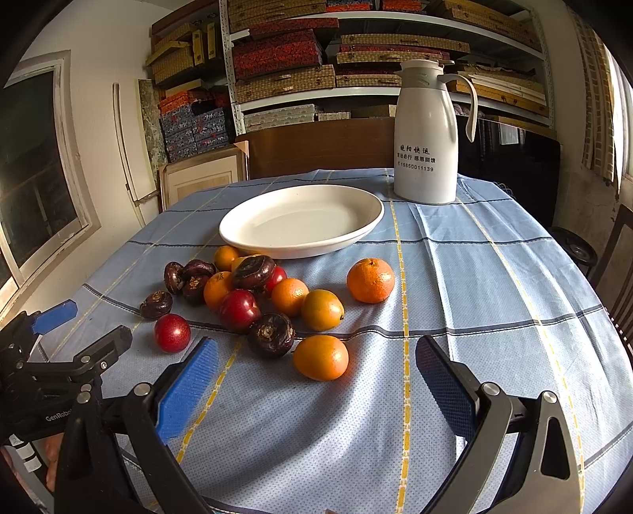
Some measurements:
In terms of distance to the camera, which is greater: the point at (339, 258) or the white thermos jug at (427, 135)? white thermos jug at (427, 135)
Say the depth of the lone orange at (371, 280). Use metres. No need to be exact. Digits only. 0.22
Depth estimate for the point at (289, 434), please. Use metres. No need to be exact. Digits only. 0.14
